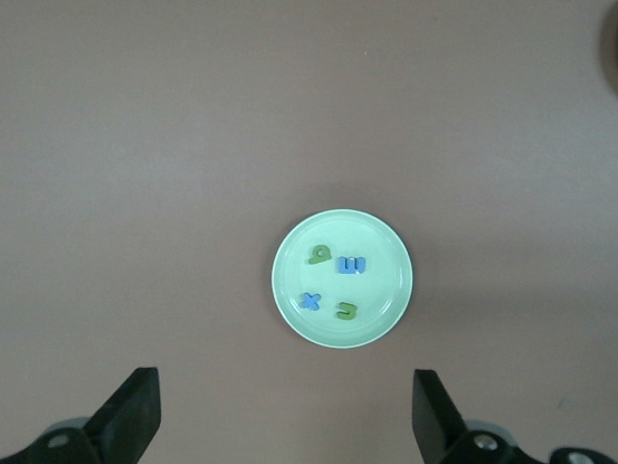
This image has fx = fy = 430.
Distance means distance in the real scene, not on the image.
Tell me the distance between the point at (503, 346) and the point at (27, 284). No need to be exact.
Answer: About 72 centimetres.
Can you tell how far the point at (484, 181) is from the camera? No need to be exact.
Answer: About 63 centimetres.
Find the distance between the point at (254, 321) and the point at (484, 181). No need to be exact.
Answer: About 40 centimetres.
